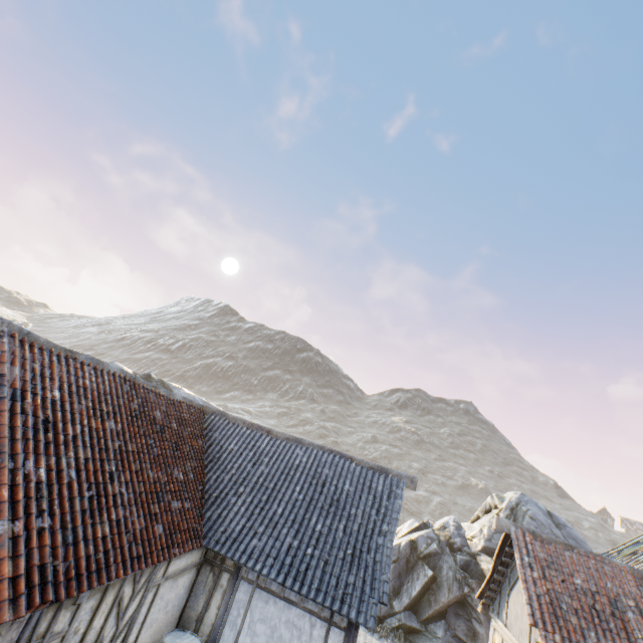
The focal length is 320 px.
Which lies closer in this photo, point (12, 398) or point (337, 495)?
point (12, 398)

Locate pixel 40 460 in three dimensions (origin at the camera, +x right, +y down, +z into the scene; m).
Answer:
(-4.32, 2.14, 4.94)

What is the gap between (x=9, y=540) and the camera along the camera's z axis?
4074 mm

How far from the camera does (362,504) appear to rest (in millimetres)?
9062

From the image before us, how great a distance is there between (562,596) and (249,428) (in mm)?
9670

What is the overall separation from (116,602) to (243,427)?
593cm

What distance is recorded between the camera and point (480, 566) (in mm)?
14844

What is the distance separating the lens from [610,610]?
7.95 meters

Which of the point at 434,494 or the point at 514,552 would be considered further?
the point at 434,494

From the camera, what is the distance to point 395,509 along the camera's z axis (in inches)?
355

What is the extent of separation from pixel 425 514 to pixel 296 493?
4845 cm

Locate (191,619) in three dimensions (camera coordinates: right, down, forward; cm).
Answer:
(-322, 736, 795)

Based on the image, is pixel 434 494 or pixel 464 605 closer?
pixel 464 605

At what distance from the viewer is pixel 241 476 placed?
960cm

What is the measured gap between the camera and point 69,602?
4.63 meters

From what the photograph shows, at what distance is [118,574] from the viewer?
525cm

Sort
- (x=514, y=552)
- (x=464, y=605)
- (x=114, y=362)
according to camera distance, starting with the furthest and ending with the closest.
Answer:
(x=114, y=362) > (x=464, y=605) > (x=514, y=552)

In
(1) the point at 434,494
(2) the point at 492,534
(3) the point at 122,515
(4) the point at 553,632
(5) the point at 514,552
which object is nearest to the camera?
(3) the point at 122,515

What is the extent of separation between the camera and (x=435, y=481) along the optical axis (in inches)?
2530

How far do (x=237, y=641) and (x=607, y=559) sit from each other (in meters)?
10.1

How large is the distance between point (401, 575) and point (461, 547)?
333cm

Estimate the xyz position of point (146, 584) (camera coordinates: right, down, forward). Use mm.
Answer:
(-3391, 5082, 6219)

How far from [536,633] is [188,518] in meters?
8.95
